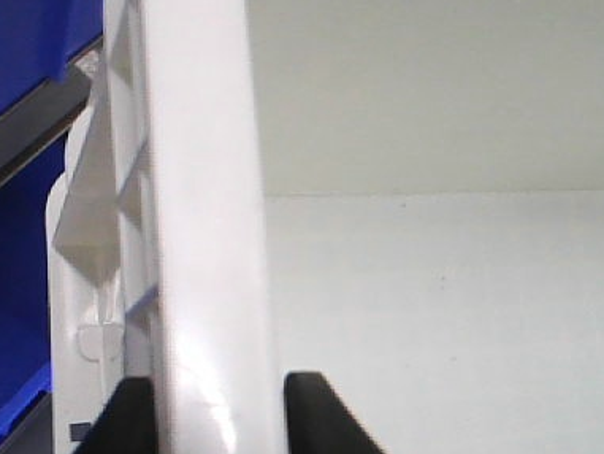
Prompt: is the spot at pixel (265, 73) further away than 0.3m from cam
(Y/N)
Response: N.

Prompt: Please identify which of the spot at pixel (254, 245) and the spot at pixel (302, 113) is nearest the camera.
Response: It looks like the spot at pixel (254, 245) is nearer.

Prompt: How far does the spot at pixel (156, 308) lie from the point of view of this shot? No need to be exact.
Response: Somewhere near 0.10m.

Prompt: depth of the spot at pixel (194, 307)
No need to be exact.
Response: Roughly 0.10m from the viewpoint.

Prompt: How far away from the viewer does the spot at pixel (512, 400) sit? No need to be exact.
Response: Roughly 0.34m from the viewpoint.

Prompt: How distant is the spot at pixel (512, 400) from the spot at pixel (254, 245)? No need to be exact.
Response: They're about 0.27m apart.

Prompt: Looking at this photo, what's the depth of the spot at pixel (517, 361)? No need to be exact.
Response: I'd say 0.35m.

